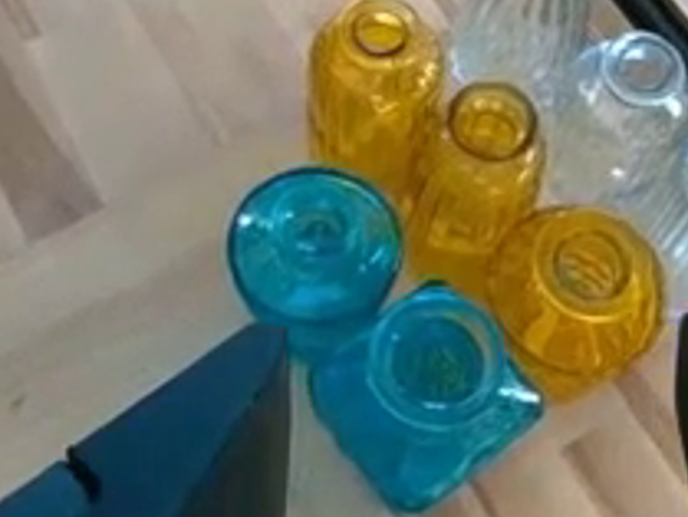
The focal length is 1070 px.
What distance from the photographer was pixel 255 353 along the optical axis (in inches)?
3.80

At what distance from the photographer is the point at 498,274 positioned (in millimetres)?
430

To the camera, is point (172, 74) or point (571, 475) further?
point (172, 74)

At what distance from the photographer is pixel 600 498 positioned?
0.52 m

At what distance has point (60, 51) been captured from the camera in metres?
0.60

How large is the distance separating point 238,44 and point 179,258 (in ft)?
0.52

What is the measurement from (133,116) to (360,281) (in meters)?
0.23

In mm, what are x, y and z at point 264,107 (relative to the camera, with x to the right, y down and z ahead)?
(-43, -85, 594)

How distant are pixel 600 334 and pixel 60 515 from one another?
0.36 m

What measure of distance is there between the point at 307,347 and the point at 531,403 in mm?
97

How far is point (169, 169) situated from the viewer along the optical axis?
0.58 meters

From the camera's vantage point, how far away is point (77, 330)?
49.3 centimetres

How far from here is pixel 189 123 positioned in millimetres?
588

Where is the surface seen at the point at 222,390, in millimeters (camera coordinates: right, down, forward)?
(-10, 11, 88)

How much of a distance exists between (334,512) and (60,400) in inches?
5.10

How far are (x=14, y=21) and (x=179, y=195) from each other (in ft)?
0.57

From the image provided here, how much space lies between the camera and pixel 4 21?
609 millimetres

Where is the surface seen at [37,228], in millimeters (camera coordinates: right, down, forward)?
(-158, -16, 560)

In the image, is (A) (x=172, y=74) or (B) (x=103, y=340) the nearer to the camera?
(B) (x=103, y=340)

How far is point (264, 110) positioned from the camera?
0.59m
